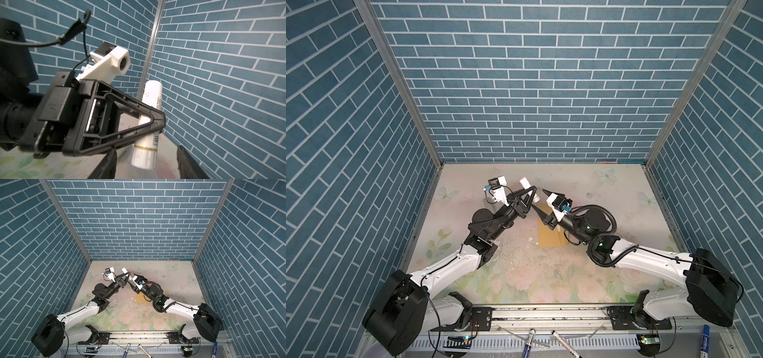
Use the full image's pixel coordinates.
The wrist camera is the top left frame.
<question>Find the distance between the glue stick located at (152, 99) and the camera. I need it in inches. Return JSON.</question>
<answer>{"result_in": 4.6}</answer>
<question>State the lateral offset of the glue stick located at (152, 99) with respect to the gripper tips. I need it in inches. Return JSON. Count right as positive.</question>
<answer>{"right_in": 0.4}</answer>
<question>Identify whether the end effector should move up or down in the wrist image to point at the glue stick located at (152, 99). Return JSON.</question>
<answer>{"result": "up"}</answer>
